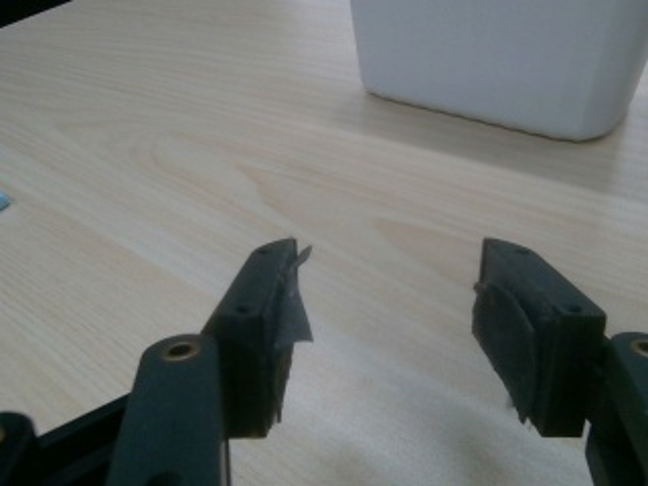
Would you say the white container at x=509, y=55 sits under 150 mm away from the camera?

no

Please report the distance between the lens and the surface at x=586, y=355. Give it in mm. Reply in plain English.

Roughly 67 mm from the viewpoint.

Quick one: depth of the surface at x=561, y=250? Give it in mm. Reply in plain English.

Approximately 159 mm.

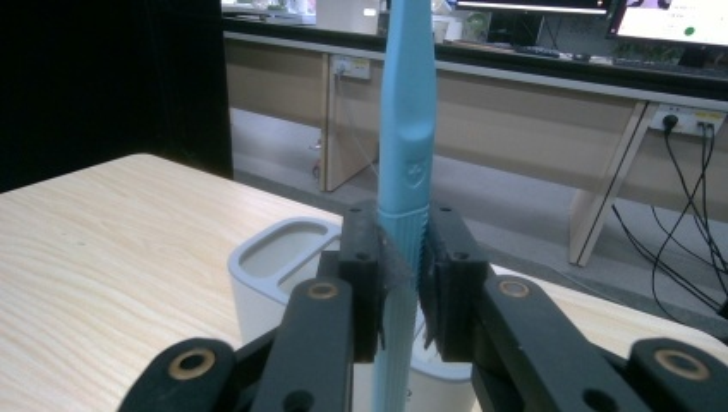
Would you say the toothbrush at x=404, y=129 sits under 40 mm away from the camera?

no

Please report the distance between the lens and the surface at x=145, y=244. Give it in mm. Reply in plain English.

Roughly 404 mm from the viewpoint.

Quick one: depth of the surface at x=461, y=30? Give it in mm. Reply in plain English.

Approximately 1625 mm.

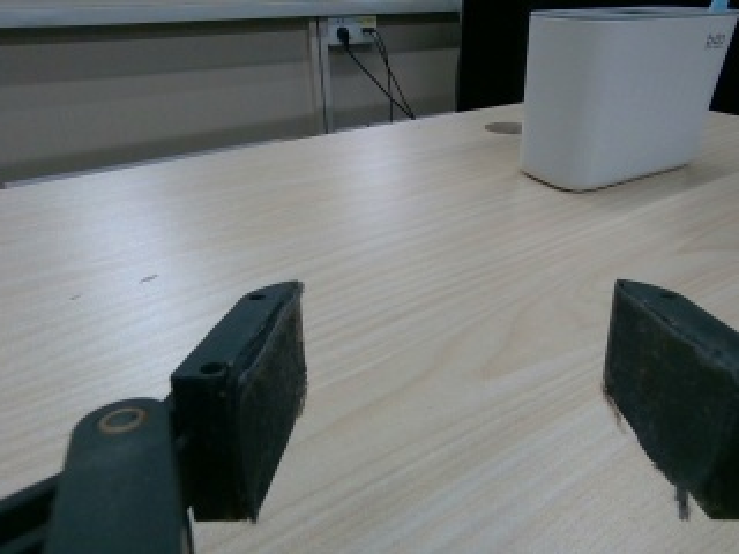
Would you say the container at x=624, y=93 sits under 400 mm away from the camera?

yes

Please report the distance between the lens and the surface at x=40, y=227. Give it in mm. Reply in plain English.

Roughly 325 mm from the viewpoint.

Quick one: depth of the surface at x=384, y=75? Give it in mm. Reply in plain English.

Approximately 1642 mm.

